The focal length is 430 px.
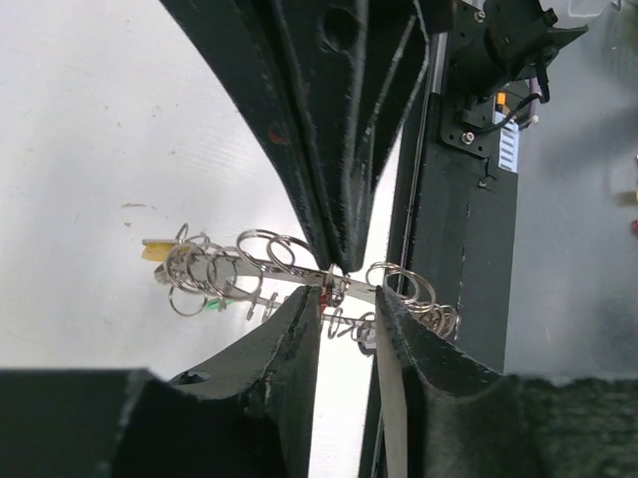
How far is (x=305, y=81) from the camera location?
4.02 inches

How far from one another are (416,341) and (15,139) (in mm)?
376

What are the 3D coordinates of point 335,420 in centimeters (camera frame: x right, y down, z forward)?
(1.5, 16.3, 38.6)

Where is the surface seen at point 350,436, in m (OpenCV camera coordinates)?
(0.029, 0.179, 0.388)

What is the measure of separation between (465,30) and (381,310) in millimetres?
499

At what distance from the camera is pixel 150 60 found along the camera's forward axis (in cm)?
39.4

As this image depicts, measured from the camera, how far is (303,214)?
0.14m

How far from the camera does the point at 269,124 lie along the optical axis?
0.12 m

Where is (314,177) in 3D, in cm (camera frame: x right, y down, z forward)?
(-0.1, -1.7, 12.3)

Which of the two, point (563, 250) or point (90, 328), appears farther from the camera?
point (563, 250)

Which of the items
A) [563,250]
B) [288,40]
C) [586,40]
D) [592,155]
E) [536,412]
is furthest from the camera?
[586,40]

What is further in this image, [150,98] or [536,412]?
[150,98]

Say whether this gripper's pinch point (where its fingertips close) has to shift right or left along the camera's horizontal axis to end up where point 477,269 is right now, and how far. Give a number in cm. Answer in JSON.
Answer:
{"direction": "right", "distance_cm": 16.3}

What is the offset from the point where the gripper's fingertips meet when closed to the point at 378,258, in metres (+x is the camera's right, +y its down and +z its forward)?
(0.050, 0.000, 0.279)

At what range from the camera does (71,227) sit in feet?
1.15

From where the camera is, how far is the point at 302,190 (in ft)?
0.42

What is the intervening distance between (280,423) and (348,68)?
0.07 meters

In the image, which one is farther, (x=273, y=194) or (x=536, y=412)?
(x=273, y=194)

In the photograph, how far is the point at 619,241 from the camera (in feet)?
1.79

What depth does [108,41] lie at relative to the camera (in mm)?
386

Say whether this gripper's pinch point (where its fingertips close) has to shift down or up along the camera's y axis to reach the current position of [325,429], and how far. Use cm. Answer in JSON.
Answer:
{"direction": "down", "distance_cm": 14.9}

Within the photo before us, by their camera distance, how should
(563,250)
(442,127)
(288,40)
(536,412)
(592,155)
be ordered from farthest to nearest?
(592,155) → (563,250) → (442,127) → (288,40) → (536,412)

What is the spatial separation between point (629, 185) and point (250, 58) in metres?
0.65

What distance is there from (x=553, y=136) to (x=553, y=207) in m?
0.10

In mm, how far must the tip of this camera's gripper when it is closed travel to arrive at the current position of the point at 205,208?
263

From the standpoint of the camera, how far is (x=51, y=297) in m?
0.34

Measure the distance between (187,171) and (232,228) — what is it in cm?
6.2
